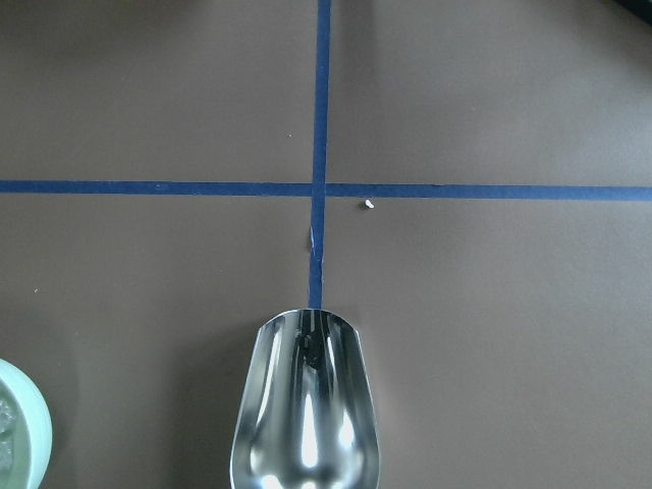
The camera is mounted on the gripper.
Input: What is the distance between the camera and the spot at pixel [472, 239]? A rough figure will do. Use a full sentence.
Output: The camera is separated from the spot at pixel [472, 239] by 35 cm.
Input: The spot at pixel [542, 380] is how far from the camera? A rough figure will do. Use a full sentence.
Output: The range from the camera to the spot at pixel [542, 380] is 34 cm.
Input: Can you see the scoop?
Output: yes
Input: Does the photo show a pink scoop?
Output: no
